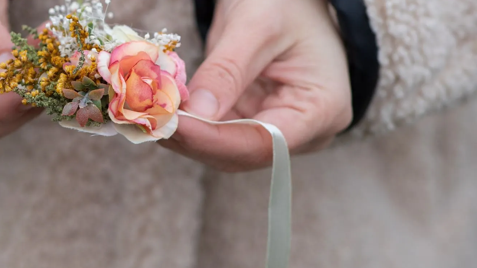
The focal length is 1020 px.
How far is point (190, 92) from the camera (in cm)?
46.0
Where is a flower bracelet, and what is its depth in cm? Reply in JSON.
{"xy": [88, 103], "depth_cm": 44.5}
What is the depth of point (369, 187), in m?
0.648
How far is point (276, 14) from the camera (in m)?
0.490
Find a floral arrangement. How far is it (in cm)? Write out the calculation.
Pixel: (97, 73)
Opposite edges: (13, 53), (186, 95)
Apparent size = √((186 − 13)² + (95 − 53)²) = 178 px
Real size ≈ 7.7 cm
Depth = focal length × real size / apparent size = 1020 × 7.7 / 178 = 44.1 cm
